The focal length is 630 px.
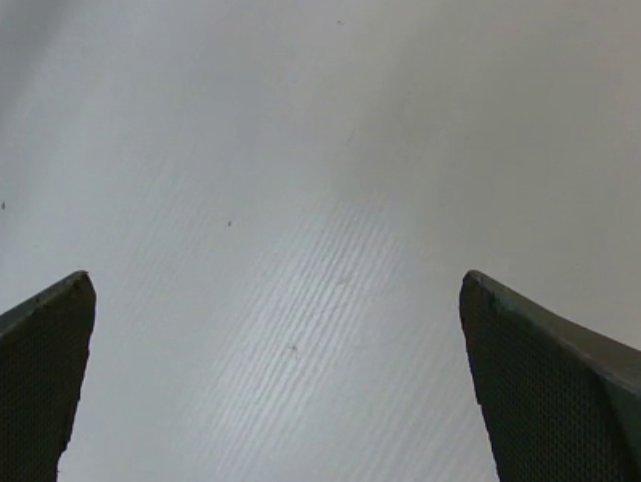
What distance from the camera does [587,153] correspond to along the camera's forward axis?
1.034 feet

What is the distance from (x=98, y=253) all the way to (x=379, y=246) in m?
0.187

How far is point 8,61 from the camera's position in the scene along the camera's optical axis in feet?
1.488

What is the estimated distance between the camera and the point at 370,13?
36.2cm

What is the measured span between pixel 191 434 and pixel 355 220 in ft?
0.512

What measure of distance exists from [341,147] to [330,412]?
146mm

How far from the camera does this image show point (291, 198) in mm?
364

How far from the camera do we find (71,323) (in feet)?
0.430

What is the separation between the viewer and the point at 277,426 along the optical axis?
0.351m

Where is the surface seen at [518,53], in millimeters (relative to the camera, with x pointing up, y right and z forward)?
(99, 104, 332)

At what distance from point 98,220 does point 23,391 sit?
31.7cm

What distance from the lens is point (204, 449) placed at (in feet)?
1.192

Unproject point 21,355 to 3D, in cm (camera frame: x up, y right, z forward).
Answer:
(-2.0, -5.2, 10.7)

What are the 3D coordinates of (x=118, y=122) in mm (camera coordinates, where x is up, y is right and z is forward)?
(80, -136, 412)

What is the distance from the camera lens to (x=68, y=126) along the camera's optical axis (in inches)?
16.77

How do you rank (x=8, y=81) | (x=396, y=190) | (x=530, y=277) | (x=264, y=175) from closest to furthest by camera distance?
(x=530, y=277)
(x=396, y=190)
(x=264, y=175)
(x=8, y=81)

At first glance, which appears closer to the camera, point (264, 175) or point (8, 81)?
point (264, 175)

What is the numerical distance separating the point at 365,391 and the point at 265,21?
228 millimetres

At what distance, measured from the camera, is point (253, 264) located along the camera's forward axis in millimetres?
367

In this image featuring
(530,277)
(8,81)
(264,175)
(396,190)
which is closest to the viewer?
(530,277)

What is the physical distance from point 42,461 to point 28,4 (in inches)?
17.28

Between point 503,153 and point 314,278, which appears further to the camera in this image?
point 314,278
